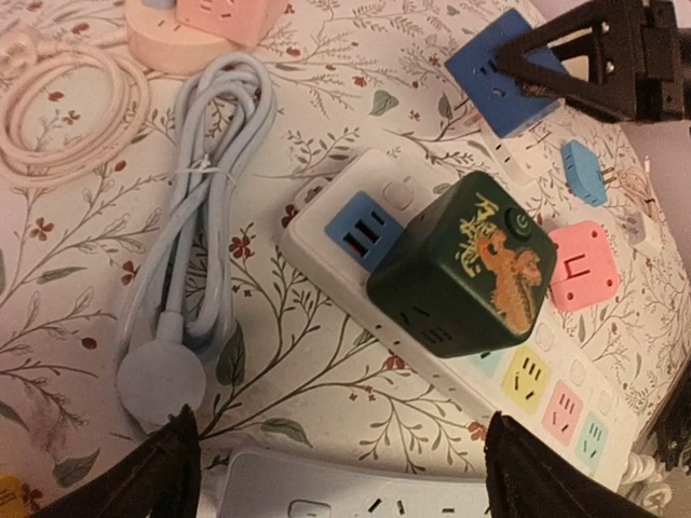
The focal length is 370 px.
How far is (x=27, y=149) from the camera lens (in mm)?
159

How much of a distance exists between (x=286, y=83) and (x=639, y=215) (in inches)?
15.34

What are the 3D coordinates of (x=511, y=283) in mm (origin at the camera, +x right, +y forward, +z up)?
(62, 126, -11)

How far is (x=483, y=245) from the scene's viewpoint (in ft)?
0.41

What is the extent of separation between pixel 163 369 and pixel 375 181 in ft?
0.45

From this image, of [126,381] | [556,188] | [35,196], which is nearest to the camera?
[126,381]

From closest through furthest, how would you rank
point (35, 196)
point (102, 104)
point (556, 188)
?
point (35, 196) < point (102, 104) < point (556, 188)

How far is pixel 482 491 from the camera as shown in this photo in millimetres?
156

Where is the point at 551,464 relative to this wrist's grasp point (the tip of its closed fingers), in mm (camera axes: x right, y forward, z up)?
(45, -31, 6)

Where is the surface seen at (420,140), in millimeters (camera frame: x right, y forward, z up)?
(57, 258, 83)

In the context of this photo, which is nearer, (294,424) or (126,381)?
(126,381)

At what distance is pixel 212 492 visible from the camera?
0.14 metres

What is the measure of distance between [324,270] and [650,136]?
1.879ft

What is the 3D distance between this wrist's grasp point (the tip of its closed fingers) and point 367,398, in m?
0.09

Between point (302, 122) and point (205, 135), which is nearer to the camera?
point (205, 135)

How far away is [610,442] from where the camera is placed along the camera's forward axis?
0.631 feet

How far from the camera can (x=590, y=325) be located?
261 millimetres

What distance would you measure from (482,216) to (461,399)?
0.363 feet

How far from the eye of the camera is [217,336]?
0.504 ft

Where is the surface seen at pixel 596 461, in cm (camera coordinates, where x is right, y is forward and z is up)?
(17.4, 18.3, -14.2)

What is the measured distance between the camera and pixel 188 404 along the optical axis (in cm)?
12.4

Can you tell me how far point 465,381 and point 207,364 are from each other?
0.13m

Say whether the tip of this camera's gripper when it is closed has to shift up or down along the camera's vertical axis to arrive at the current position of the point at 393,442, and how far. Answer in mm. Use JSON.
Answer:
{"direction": "down", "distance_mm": 50}

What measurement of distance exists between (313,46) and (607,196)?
34.6 centimetres

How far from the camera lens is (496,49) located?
6.94 inches

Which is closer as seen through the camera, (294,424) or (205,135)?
(294,424)

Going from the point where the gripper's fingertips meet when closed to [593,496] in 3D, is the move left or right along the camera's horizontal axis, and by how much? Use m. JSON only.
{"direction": "right", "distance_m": 0.048}
